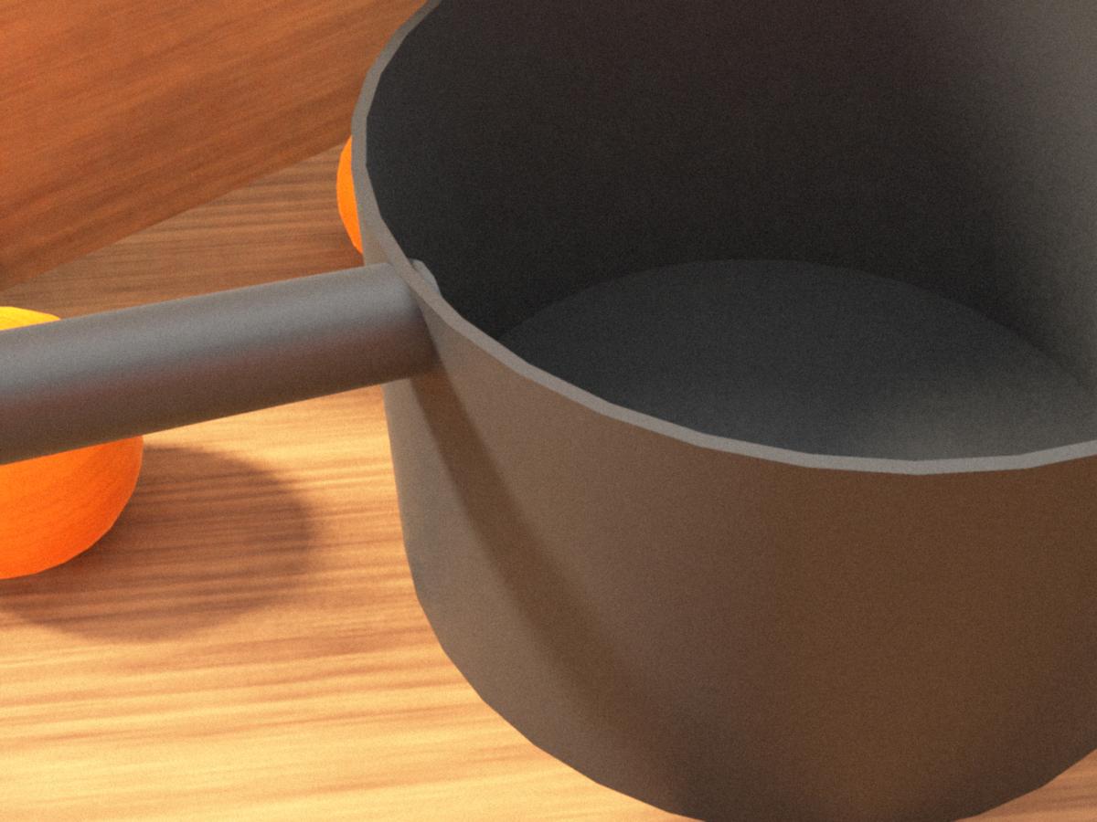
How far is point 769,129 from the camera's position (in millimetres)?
432

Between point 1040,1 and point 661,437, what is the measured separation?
195mm

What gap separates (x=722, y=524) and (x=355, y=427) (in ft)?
0.58

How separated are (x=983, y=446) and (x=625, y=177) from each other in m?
0.12

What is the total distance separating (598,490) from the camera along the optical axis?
0.888 ft

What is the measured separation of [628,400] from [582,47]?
0.308ft

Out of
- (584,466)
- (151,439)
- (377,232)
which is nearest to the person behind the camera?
(584,466)

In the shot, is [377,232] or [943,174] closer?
[377,232]

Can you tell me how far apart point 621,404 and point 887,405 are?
0.07 m

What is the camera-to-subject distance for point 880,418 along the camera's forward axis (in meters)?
0.41

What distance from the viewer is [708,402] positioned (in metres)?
0.42

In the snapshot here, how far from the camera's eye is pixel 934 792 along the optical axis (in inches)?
12.59

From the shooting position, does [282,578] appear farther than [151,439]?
No

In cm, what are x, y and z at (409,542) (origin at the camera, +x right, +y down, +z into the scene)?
(-3.3, 3.1, 36.3)

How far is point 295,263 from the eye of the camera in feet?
1.54

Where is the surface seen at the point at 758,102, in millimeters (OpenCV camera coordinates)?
(58, -85, 427)

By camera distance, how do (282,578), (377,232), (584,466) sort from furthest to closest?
(282,578) > (377,232) > (584,466)

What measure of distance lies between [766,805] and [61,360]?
6.63 inches

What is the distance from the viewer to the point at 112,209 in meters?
0.47

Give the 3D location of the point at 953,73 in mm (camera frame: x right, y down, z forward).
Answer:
(106, -88, 407)

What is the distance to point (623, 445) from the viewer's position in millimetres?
259

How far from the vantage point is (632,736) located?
31.9cm
